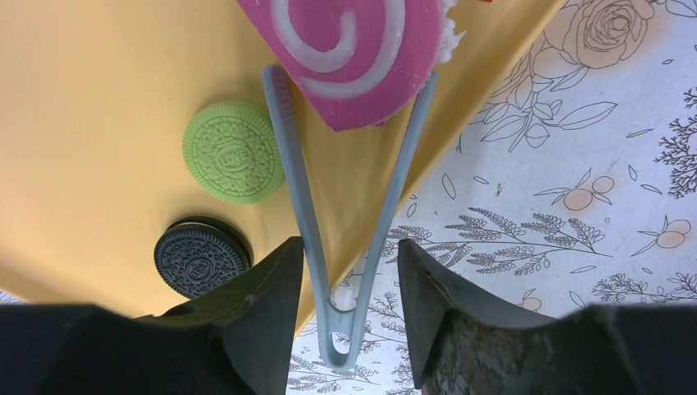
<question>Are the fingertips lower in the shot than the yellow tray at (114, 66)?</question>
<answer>Yes</answer>
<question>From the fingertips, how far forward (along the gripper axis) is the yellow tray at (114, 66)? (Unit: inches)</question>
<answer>Approx. 2.0 in</answer>
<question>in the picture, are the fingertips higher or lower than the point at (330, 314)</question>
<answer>Higher</answer>
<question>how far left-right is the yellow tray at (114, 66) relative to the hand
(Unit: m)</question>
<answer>Left: 0.096 m</answer>
